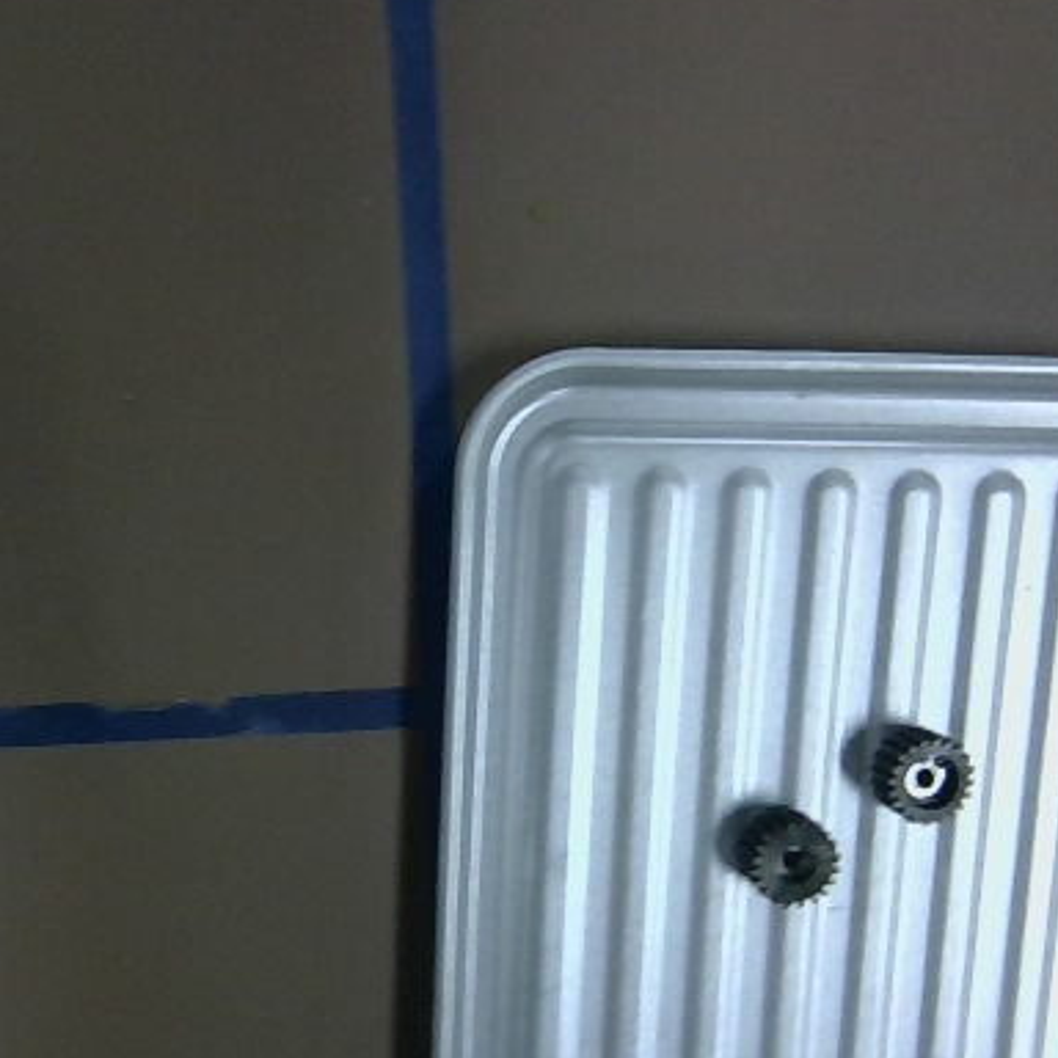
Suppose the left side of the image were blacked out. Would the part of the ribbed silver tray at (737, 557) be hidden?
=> no
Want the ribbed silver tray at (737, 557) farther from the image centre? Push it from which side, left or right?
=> left
